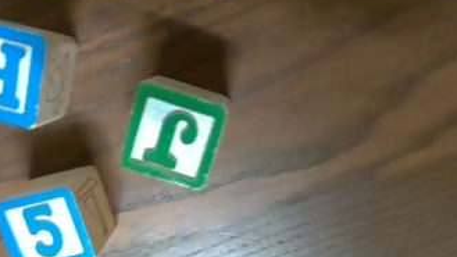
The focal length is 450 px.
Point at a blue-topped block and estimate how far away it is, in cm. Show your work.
Position in the image: (11, 60)
Opposite edges: (1, 123), (16, 24)
Size in the image = sqrt((16 - 1)^2 + (123 - 24)^2) = 100 px
Physical size ≈ 3.2 cm
Distance = focal length * physical size / size in the image = 450 * 3.2 / 100 = 14.4 cm
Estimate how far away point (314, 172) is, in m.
0.185
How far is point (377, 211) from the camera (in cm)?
19.0
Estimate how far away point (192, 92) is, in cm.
15.4
